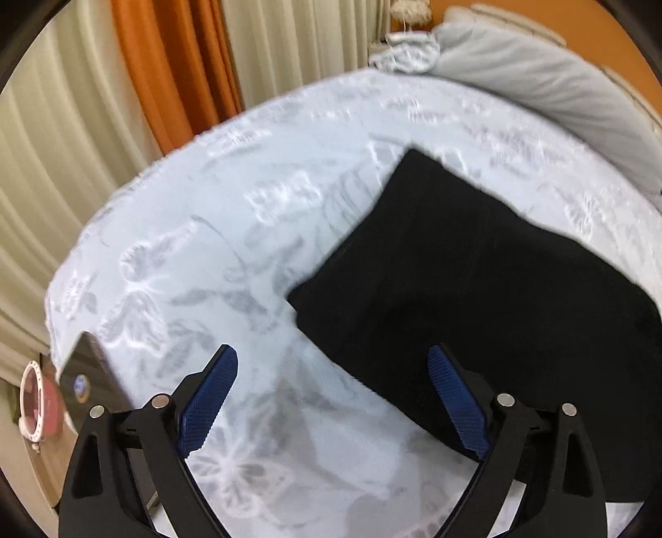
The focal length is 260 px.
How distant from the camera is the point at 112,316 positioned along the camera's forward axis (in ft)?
0.549

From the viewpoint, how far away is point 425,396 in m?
0.123

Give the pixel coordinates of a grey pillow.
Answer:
(550, 87)

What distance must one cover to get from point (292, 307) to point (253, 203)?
11.6 cm

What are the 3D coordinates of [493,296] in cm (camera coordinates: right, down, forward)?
(10.6, 1.2, 14.5)

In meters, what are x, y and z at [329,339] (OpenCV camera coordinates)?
(-0.001, 0.036, 0.148)

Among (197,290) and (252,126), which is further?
(252,126)

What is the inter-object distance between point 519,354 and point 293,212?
202 mm

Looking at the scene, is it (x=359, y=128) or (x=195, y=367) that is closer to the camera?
(x=195, y=367)

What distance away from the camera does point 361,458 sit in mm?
114

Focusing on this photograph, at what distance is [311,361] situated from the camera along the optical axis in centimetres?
14.5

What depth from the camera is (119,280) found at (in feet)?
0.619

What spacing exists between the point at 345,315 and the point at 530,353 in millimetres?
124

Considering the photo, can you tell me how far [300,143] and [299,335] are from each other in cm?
23.5

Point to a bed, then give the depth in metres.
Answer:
(257, 232), 0.202 metres

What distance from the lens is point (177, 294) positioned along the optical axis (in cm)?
17.5

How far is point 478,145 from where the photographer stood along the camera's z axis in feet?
0.931

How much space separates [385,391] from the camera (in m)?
0.131

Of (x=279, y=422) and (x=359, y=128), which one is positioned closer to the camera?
(x=279, y=422)
